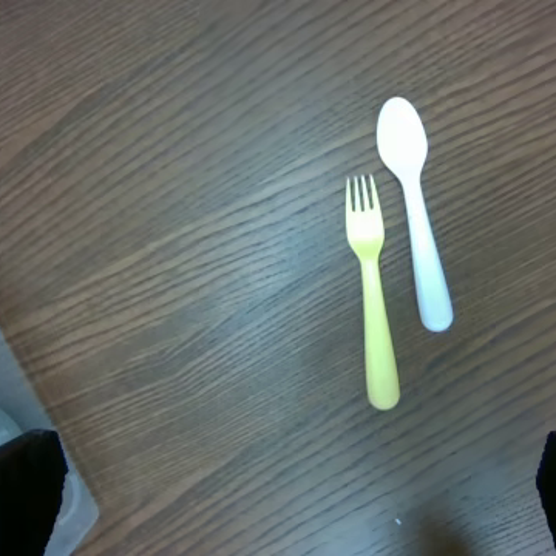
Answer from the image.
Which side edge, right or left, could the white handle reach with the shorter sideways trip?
right

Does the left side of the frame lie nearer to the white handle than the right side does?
no

